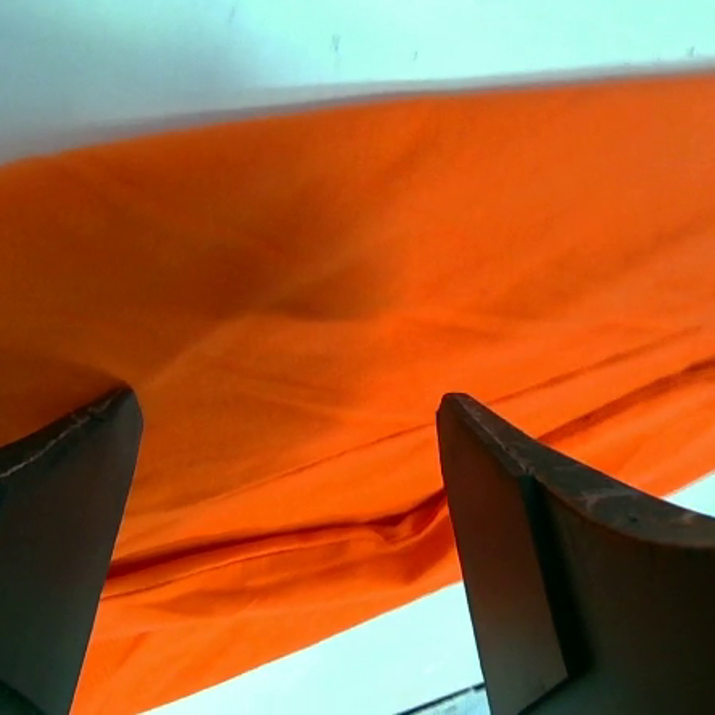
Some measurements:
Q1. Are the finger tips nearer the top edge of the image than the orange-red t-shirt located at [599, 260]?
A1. no

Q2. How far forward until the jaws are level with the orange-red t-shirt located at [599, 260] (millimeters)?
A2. 54

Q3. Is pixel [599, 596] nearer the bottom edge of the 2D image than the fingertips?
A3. yes

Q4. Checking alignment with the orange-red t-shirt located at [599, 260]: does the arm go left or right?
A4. right

